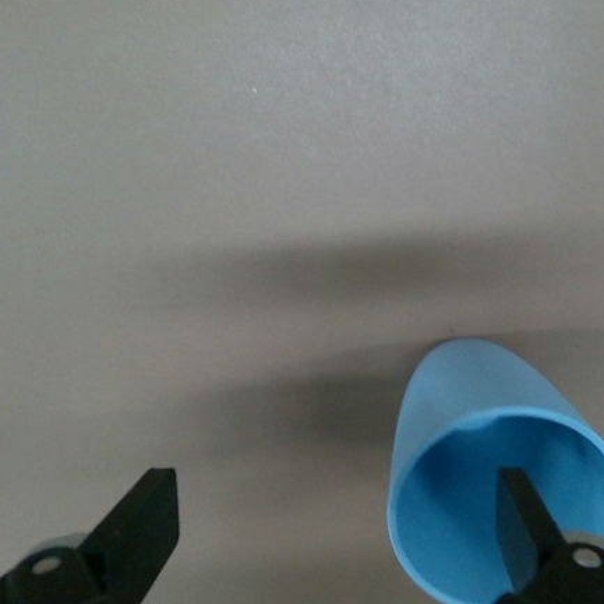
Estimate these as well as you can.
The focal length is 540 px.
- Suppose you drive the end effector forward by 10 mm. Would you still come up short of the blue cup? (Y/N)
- Y
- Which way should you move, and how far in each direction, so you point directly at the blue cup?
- Right by 48 mm / up by 12 mm
